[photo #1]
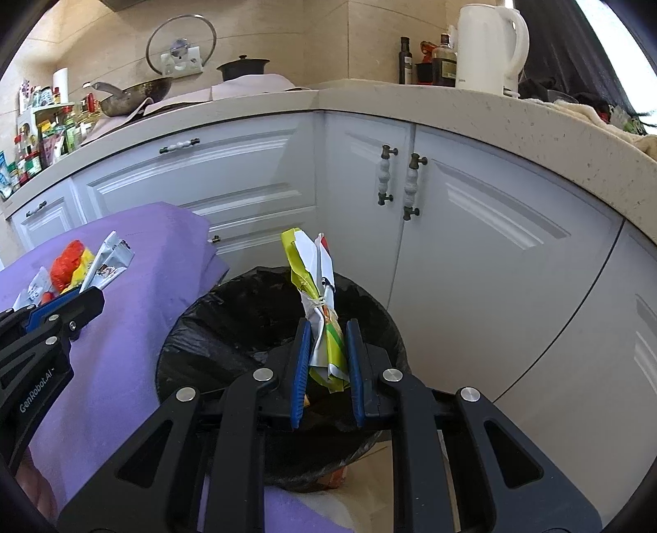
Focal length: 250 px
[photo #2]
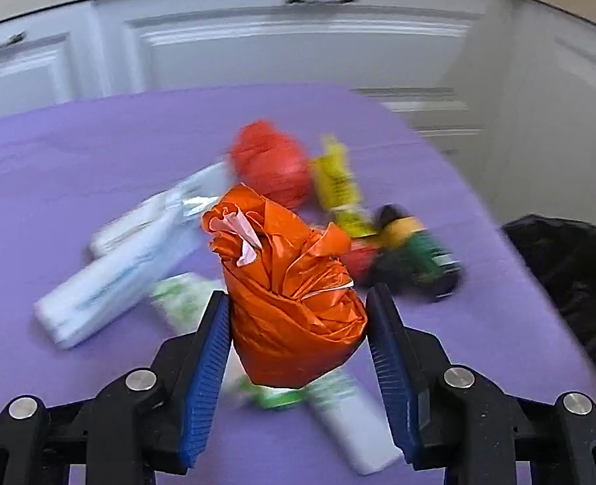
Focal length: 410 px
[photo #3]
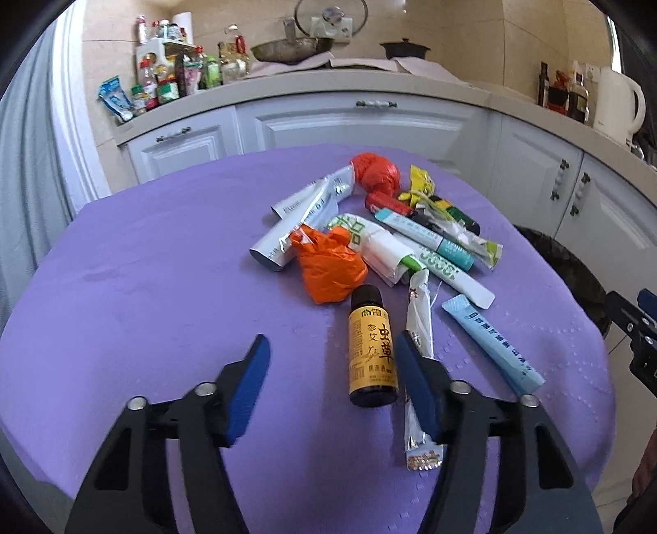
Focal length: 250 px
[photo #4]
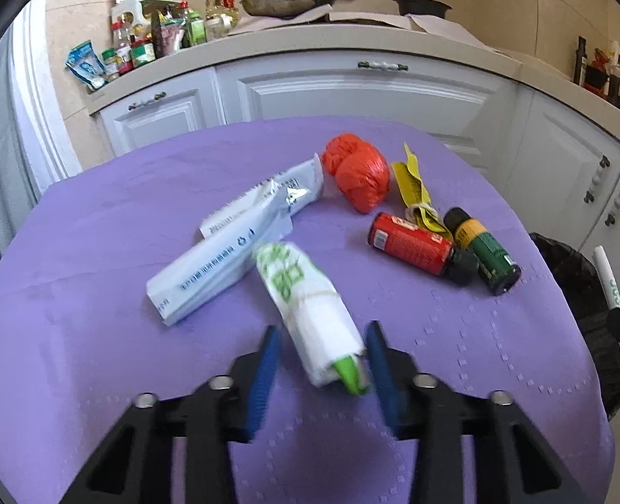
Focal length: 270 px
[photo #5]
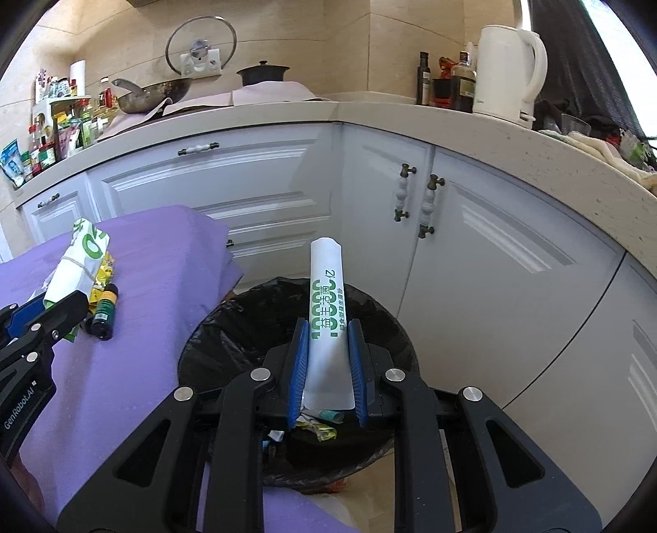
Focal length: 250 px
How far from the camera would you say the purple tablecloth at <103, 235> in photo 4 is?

Approximately 21.3 cm.

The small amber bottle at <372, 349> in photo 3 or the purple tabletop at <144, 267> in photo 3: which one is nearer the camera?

The small amber bottle.

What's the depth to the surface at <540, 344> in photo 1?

Approximately 22.4 cm.

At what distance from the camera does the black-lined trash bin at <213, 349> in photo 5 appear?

Approximately 29.3 cm.

